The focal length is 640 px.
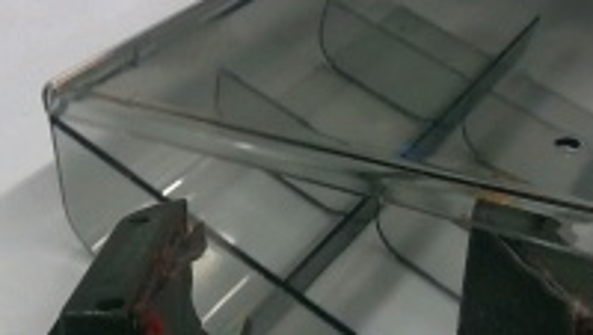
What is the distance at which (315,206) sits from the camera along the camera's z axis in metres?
0.19

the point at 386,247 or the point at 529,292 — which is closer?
the point at 529,292

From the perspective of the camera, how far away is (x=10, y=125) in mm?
195

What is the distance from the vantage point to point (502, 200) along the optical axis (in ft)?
0.33

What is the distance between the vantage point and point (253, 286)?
0.415 feet

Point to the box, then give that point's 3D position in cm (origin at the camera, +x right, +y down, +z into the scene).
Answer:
(413, 102), at (4.1, -2.3, 23.5)

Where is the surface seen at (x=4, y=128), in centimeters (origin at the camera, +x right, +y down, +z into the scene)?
(-8.9, -1.2, 19.4)

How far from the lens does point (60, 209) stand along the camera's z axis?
177 millimetres

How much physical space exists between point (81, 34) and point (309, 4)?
0.271 ft

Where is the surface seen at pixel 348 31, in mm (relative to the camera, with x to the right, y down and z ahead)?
(19, -51, 250)

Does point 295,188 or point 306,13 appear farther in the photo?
point 306,13

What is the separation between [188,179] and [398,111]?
0.08m

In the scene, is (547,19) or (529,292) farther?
(547,19)

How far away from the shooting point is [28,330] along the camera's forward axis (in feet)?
0.49

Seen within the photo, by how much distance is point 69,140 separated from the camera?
139mm

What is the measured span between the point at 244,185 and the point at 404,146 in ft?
0.19

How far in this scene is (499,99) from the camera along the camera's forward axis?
244mm

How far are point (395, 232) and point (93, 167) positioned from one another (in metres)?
0.09
